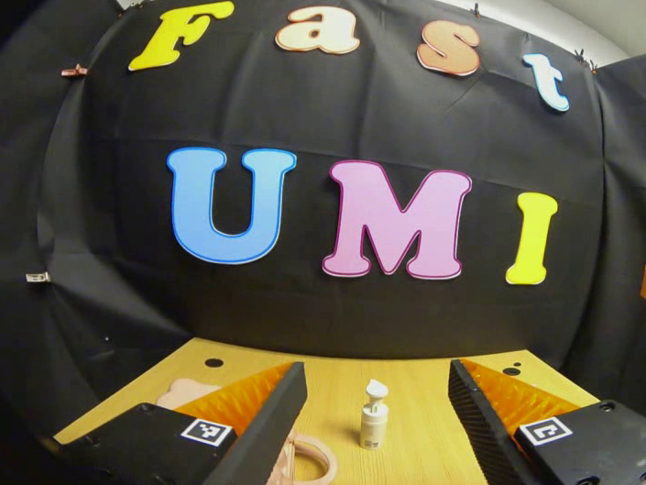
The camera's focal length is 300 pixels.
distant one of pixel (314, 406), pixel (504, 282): Pixel (504, 282)
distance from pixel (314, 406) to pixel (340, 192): 577 mm
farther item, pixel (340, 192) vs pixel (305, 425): Pixel (340, 192)
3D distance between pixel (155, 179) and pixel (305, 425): 754 mm
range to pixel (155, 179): 685 mm
